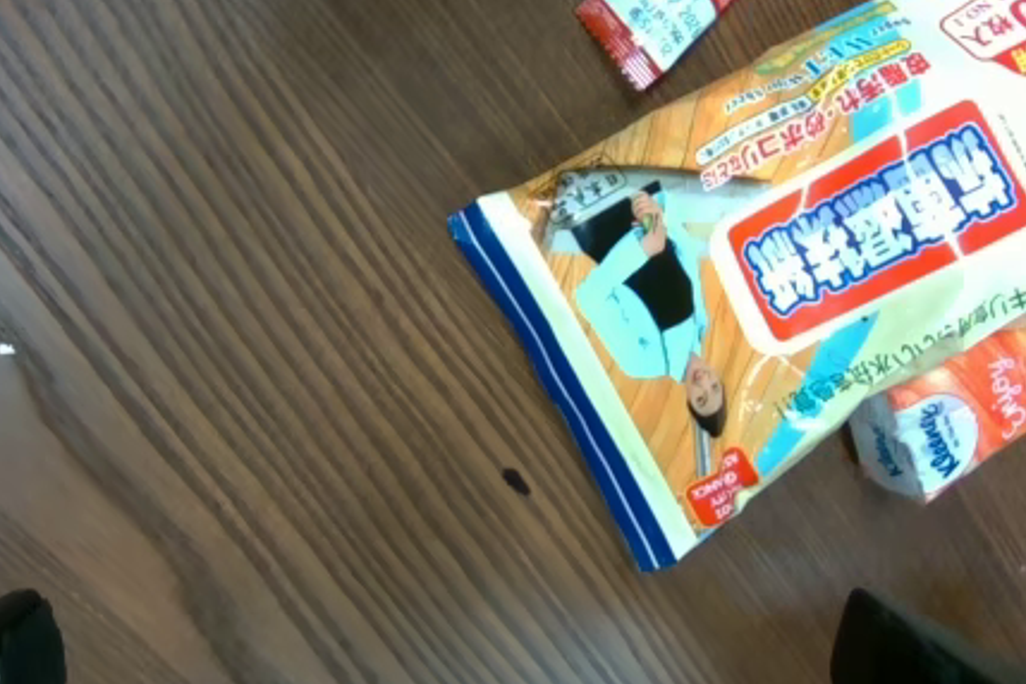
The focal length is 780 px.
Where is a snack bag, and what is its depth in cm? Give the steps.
Pixel: (921, 187)
Endpoints: (770, 50), (939, 364)
Size in the image = sqrt((939 - 770)^2 + (364 - 50)^2) = 357 px
Actual size: about 11.3 cm
Depth = focal length * actual size / size in the image = 780 * 11.3 / 357 = 24.7 cm
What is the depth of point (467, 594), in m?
0.277
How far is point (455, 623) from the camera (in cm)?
27.8
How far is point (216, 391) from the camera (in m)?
0.246
